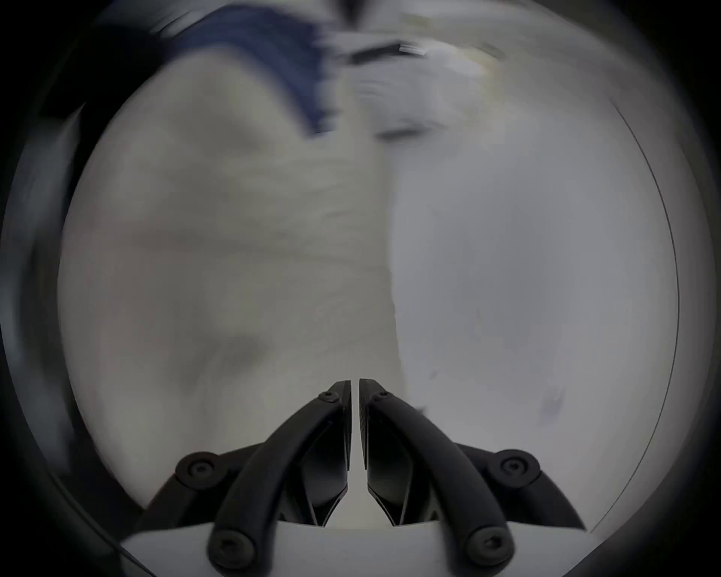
Relative to the camera, the spot at pixel (397,425) sits at a depth of 0.066m.
From the lens, the spot at pixel (521,272) is about 0.983m away.
The spot at pixel (509,293) lies at roughly 1.006m from the camera.
Measured from the camera, the spot at pixel (484,322) is 1.054m away.
The 3D distance between the spot at pixel (397,425) and the spot at pixel (515,157) comes to 1.628m.
Of the spot at pixel (382,147) and the spot at pixel (515,157), the one in front from the camera's view is the spot at pixel (515,157).
